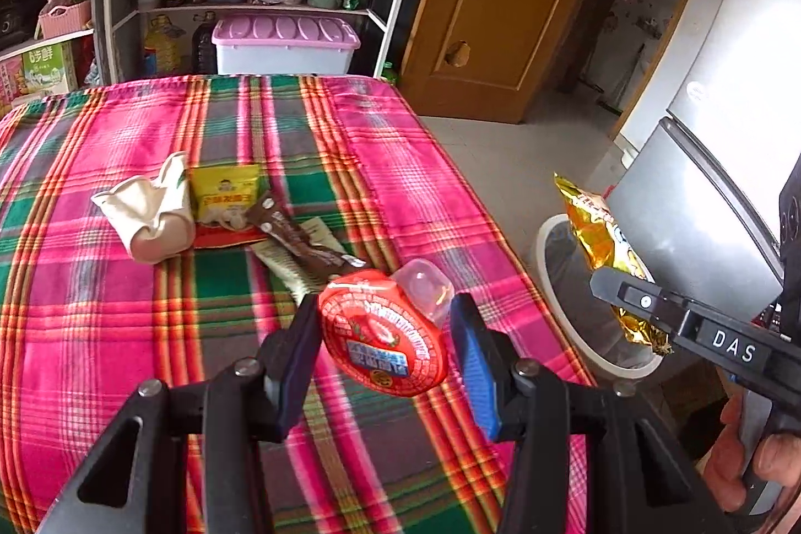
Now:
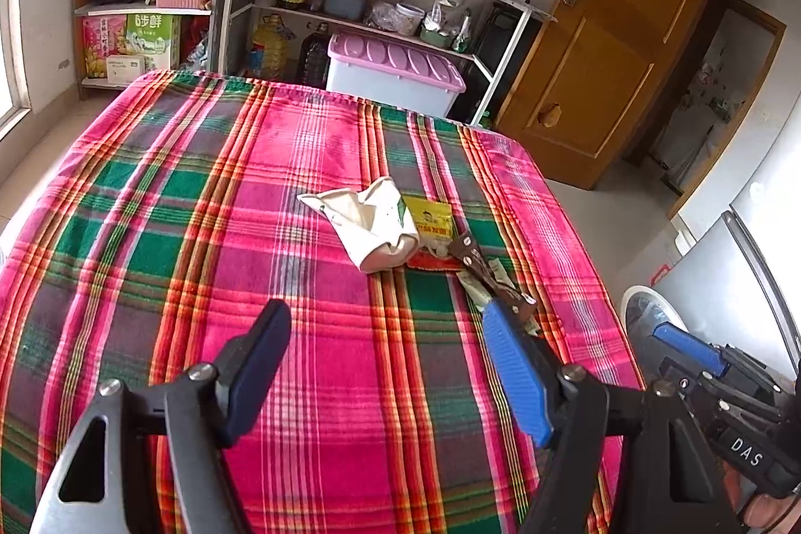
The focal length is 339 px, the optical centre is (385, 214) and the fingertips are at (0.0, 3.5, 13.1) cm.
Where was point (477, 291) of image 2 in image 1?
[275, 263]
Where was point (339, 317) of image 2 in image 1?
[122, 317]
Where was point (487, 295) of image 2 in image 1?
[290, 266]
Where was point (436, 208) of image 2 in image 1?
[241, 173]
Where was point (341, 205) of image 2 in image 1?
[130, 195]
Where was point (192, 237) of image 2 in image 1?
[17, 261]
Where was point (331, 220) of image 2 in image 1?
[107, 215]
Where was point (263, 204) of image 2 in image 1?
[72, 214]
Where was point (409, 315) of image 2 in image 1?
[194, 305]
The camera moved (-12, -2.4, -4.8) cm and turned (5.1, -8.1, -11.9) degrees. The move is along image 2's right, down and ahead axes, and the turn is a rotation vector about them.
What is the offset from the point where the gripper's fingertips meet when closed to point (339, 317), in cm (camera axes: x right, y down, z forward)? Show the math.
Same point in image 1: (122, 317)
Lens distortion: too large to triangulate
Estimated depth ≈ 22.0 cm
Right of the camera ≈ -3.1 cm
Down from the camera ≈ 6.9 cm
Offset = (right, down, depth) - fingertips = (-3.1, 6.9, 22.0) - (0.0, 3.5, 13.1) = (-3.1, 3.4, 8.9) cm
Between the fingers? no
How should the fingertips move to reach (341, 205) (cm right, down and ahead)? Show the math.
Same point in image 1: (130, 195)
Lens distortion: too large to triangulate
Estimated depth ≈ 27.3 cm
Right of the camera = (x - centre x) · depth / focal length = (341 - 385) · 27.3 / 339 = -3.5 cm
Down from the camera = (y - centre y) · depth / focal length = (205 - 214) · 27.3 / 339 = -0.7 cm
Offset = (right, down, depth) - fingertips = (-3.5, -0.7, 27.3) - (0.0, 3.5, 13.1) = (-3.5, -4.2, 14.2) cm
Between the fingers? no
